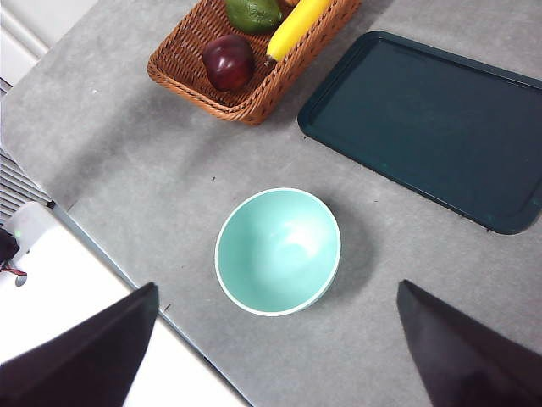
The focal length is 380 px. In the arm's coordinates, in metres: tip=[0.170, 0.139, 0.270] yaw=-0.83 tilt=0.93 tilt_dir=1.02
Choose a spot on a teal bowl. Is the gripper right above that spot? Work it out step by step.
Teal bowl: pixel (279, 251)
Where the gripper would land: (375, 372)
Offset right in the picture ≈ -0.084 m
Offset up in the picture ≈ 0.117 m
Picture right, in the arm's axes = (cos(yaw), sin(yaw)) = (cos(-0.83), sin(-0.83)) = (0.675, -0.738)
Picture up, in the arm's axes = (-sin(yaw), cos(yaw)) = (0.738, 0.675)
Move = offset right × picture right + offset up × picture up = -0.084 × (0.675, -0.738) + 0.117 × (0.738, 0.675) = (0.030, 0.141) m
New position = tip + move = (0.170, 0.139) + (0.030, 0.141) = (0.200, 0.280) m
Distance to move = √(0.030² + 0.141²) = 0.144 m
Lined up (within 0.02 m)? 0.144 ≥ 0.02, so no
